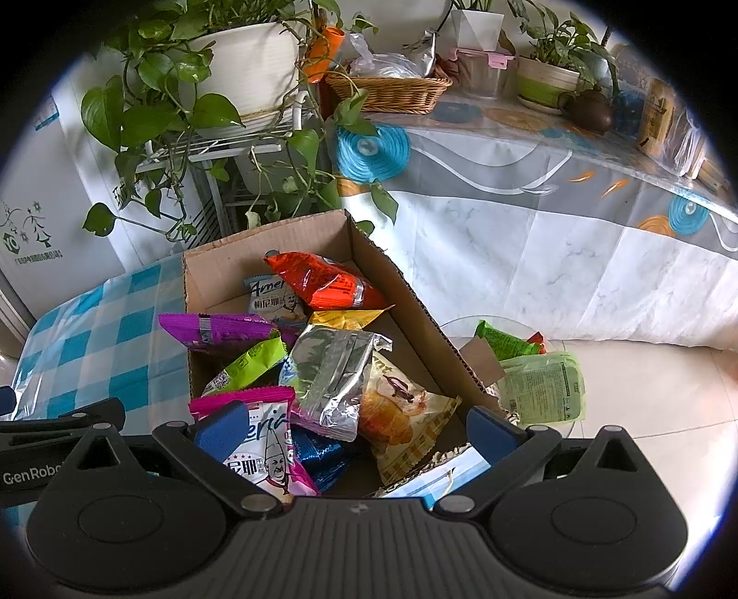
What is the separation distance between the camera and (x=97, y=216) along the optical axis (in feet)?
1.062

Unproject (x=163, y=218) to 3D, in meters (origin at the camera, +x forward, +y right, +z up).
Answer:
(0.538, -0.357, 0.180)

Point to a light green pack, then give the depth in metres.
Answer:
(542, 392), 0.450 metres

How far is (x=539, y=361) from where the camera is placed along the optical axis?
46.0 cm

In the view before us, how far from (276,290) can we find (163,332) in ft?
0.506

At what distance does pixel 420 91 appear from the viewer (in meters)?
0.410

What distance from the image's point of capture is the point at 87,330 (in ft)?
1.222

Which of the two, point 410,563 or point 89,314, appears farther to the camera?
point 89,314

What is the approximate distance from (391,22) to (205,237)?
61.6 centimetres

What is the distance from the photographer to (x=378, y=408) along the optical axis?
0.737 feet

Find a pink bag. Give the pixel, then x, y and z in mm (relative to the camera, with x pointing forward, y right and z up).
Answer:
(262, 438), at (187, -57, -72)

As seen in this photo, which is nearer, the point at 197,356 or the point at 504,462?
the point at 504,462

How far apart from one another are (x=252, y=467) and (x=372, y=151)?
0.407 meters

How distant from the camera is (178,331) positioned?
0.773 ft

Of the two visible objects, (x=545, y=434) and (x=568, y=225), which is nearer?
(x=545, y=434)

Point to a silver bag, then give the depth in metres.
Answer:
(332, 373), 0.223 metres

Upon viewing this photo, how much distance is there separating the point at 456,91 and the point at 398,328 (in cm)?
54.2

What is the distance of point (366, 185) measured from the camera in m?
0.461

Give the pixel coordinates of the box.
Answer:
(272,249)

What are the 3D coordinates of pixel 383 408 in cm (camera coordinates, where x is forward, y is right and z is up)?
(22.4, 1.6, -6.2)

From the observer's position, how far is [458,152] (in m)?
0.408
